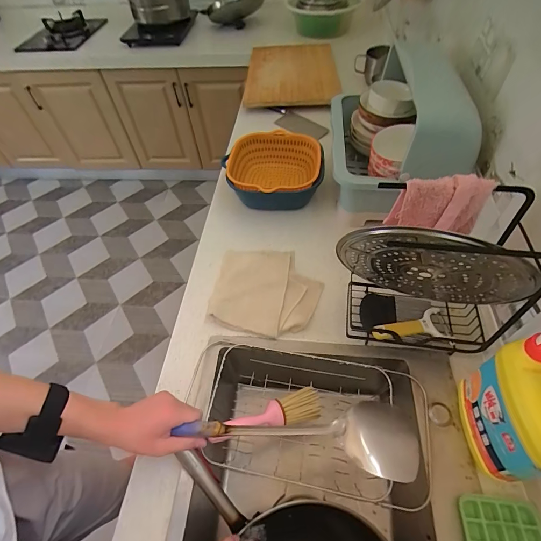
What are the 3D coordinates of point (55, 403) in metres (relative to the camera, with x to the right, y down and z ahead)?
(-0.271, 0.168, 0.413)

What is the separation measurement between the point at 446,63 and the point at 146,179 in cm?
210.3

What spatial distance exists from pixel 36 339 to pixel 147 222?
91.8 cm

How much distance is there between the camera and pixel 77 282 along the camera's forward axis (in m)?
1.766

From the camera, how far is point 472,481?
0.481 m

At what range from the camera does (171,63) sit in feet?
6.102

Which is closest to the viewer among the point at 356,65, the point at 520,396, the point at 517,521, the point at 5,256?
the point at 520,396

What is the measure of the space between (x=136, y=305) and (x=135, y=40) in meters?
1.406

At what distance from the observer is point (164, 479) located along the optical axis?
50.6 cm

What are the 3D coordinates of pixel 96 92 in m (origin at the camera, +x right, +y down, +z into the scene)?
(-1.091, -1.118, 2.054)

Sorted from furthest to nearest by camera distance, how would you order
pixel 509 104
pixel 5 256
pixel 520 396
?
pixel 5 256, pixel 509 104, pixel 520 396

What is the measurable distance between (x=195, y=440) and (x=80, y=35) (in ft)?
8.394

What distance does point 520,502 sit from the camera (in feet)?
1.488

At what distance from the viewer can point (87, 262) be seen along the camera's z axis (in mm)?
1897

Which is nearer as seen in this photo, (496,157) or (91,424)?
(91,424)

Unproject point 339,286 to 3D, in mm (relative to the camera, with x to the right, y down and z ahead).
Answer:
(149, 36, 713)

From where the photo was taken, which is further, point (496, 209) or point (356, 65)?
point (356, 65)

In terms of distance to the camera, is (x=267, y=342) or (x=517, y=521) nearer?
(x=517, y=521)

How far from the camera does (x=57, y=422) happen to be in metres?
0.411

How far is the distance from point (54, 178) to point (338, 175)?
2429 mm

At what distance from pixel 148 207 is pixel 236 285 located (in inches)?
72.30

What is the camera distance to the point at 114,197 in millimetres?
2344

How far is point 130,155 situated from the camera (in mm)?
2190
